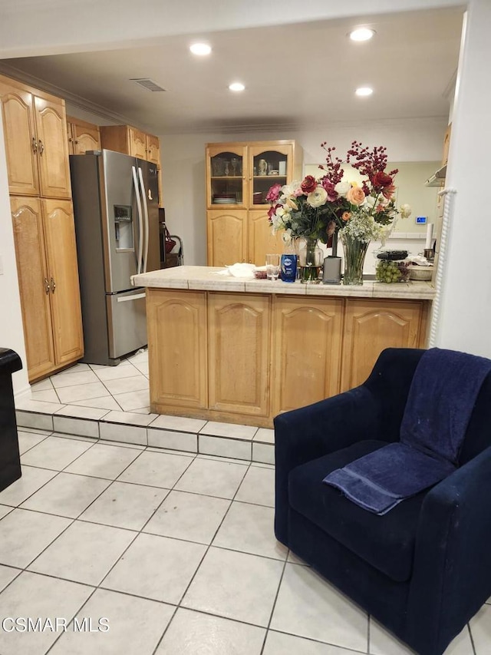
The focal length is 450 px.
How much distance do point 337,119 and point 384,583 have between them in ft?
16.6

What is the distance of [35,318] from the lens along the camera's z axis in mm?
3398

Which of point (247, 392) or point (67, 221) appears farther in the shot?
point (67, 221)

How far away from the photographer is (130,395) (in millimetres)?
3299

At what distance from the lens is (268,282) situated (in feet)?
8.38

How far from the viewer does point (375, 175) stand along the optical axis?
7.61 feet

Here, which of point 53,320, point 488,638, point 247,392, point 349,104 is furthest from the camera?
point 349,104

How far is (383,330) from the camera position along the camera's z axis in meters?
2.45

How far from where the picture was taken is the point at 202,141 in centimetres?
580

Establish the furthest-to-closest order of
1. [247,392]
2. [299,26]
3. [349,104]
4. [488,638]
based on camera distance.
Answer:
1. [349,104]
2. [247,392]
3. [299,26]
4. [488,638]

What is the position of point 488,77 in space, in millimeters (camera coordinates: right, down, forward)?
(1109, -1139, 2041)

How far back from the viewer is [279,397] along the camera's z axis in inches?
106

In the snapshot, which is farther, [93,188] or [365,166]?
[93,188]

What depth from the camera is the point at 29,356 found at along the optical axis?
3.36 m

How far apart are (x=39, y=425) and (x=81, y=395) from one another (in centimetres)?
36

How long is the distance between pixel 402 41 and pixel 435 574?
3.18 m

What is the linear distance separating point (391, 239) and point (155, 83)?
10.4 ft

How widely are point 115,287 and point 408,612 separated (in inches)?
126

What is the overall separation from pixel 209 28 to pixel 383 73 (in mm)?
1938

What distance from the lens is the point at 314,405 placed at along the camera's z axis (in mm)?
1905

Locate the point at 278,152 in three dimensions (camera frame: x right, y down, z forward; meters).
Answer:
(0.38, -2.01, 5.12)

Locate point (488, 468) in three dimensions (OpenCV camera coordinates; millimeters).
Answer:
(776, 449, 1428)

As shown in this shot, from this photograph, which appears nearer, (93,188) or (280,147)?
(93,188)
